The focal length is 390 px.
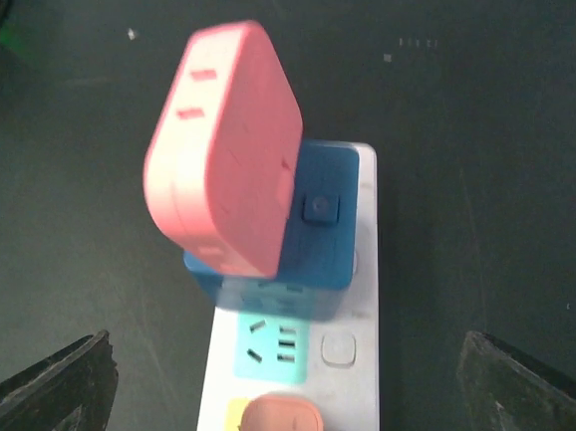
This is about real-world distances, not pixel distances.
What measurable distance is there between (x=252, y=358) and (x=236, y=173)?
0.361 feet

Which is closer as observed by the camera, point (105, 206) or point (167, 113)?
point (167, 113)

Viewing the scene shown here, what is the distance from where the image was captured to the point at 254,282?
0.135 metres

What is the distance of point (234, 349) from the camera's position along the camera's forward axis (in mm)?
179

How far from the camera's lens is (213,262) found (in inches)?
4.34

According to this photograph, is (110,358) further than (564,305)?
No

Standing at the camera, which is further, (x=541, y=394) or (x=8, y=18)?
(x=8, y=18)

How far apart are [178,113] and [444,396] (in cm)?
18.8

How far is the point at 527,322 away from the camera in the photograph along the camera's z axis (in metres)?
0.212

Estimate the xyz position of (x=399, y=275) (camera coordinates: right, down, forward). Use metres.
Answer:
(0.063, 0.034, 0.223)

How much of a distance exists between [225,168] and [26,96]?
269mm

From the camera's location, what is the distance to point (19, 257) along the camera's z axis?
0.227 meters

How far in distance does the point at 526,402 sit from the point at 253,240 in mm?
70

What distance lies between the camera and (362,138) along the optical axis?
263 mm

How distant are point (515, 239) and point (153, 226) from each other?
0.711ft

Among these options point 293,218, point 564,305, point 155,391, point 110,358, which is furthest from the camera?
point 564,305

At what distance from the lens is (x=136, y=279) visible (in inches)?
8.72

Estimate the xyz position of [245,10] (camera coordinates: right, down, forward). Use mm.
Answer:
(-35, -168, 318)

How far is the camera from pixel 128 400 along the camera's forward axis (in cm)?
19.4

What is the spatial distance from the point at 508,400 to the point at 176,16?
338 millimetres

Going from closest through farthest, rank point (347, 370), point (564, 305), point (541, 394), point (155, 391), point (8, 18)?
point (541, 394) → point (347, 370) → point (155, 391) → point (564, 305) → point (8, 18)

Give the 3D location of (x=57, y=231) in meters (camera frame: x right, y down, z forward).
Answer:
(-0.142, 0.010, 0.234)

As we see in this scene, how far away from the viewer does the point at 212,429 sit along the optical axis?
0.164 m
